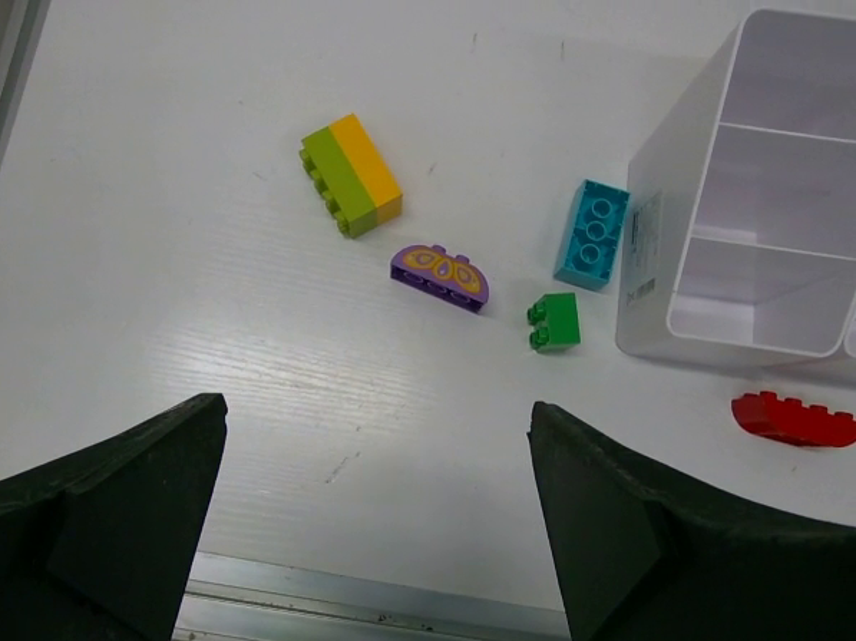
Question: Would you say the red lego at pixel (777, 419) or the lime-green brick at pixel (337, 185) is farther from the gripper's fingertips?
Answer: The red lego.

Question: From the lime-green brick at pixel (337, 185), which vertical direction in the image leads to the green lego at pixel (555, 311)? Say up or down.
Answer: Down.

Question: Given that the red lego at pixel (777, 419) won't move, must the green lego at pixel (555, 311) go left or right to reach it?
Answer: Right.

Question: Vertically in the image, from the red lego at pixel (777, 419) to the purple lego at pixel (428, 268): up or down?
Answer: Up.

